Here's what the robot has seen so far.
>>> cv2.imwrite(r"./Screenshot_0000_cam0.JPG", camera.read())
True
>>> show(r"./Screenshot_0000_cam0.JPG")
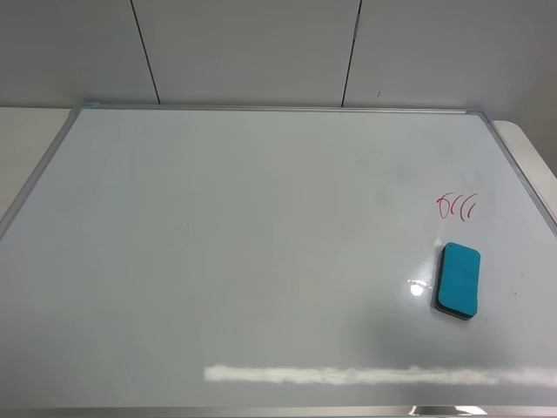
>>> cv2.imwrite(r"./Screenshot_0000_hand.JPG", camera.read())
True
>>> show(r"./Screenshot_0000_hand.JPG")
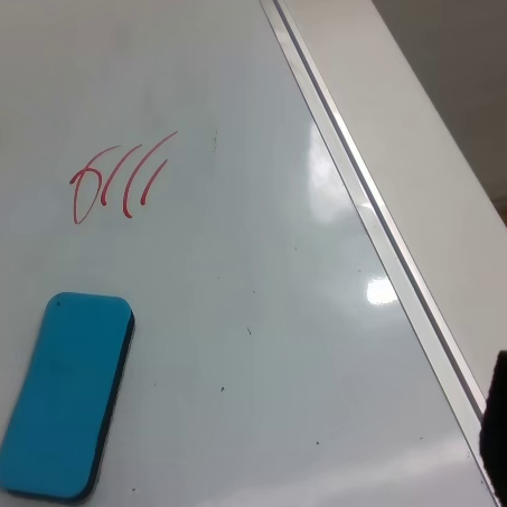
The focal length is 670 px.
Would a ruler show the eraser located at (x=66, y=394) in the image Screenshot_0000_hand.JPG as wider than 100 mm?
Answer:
No
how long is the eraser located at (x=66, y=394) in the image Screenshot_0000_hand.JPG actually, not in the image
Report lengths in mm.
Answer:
121
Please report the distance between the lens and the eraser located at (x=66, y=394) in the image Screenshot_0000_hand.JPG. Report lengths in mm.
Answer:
375
